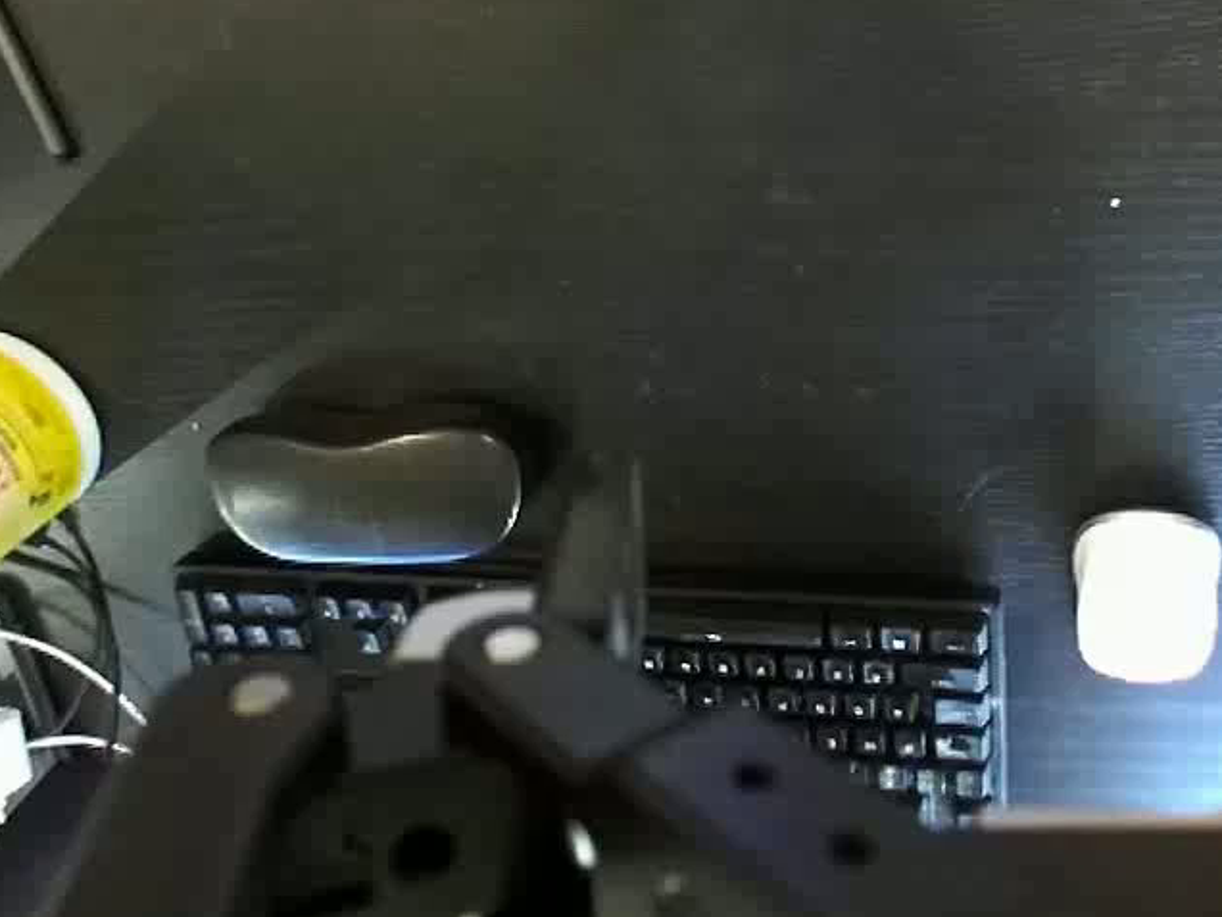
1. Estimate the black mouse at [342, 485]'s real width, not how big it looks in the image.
Approx. 7.5 centimeters.
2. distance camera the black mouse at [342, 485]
Approx. 67.7 centimeters.
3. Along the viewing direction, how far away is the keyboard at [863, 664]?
Approx. 67.2 centimeters.
